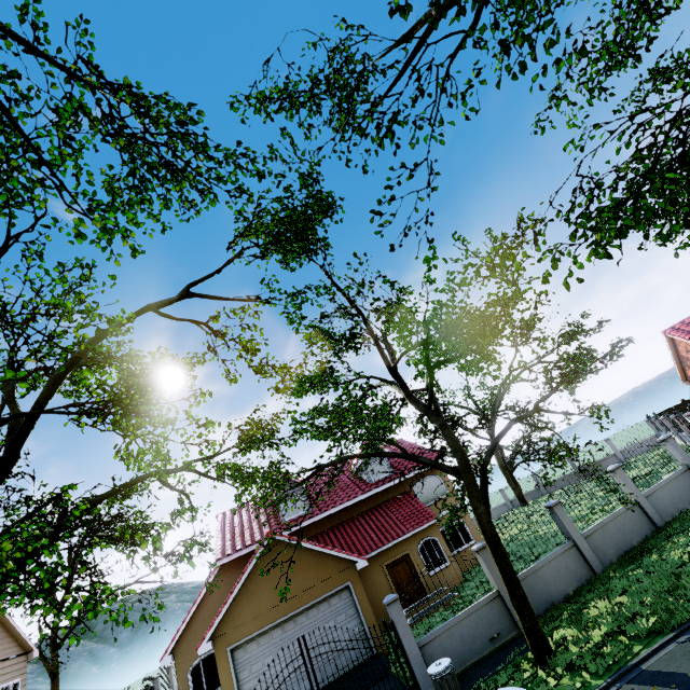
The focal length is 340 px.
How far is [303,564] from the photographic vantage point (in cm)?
1480

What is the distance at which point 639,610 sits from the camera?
29.2ft

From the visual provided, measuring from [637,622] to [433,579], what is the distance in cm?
1198

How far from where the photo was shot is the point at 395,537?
19.1 meters

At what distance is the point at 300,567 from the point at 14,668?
51.3ft

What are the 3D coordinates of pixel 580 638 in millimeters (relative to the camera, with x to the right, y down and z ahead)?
(5969, 7445, 8742)

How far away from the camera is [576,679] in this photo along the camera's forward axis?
7609 millimetres

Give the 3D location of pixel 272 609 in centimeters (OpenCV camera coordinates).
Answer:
(-291, 1060, 1381)

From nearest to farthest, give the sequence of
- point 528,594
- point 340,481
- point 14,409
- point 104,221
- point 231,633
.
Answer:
point 104,221, point 14,409, point 528,594, point 231,633, point 340,481

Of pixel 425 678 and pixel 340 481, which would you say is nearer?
pixel 425 678

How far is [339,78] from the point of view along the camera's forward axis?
8102mm

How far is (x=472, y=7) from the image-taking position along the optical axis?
4.59m

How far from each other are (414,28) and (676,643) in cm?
1394

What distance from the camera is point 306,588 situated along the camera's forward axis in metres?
14.4

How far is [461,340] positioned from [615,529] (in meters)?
10.1

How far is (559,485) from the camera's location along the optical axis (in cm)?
3434

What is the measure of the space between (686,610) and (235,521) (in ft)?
71.8

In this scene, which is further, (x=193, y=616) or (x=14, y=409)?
(x=193, y=616)

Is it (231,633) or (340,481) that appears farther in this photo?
(340,481)

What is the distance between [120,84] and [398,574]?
22.1 metres

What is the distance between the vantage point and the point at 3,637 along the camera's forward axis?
16734mm

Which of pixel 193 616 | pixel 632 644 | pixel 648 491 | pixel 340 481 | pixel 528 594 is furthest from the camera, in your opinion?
pixel 340 481

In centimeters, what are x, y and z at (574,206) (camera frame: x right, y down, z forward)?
(343, -208, 517)
